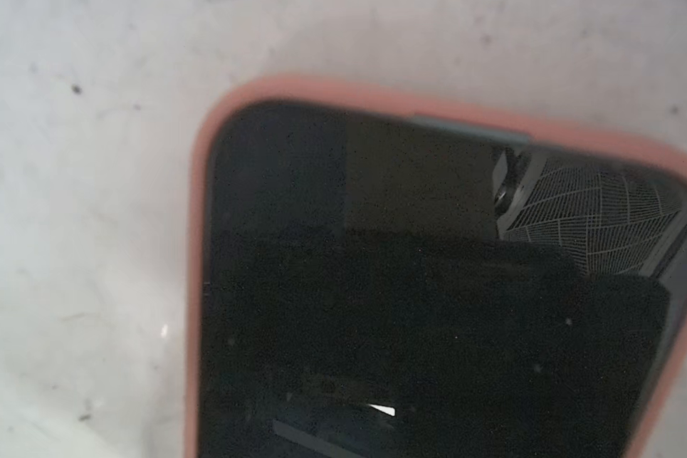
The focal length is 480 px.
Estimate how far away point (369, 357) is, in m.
0.08
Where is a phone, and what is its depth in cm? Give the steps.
Pixel: (424, 336)
Edges: (185, 353), (682, 364)
Size in the image = √((682 - 185)² + (364 - 353)²) = 497 px
Actual size ≈ 8.2 cm
Distance = focal length · actual size / size in the image = 480 · 8.2 / 497 = 7.9 cm
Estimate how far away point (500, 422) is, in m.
0.08
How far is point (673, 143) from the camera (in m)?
0.07
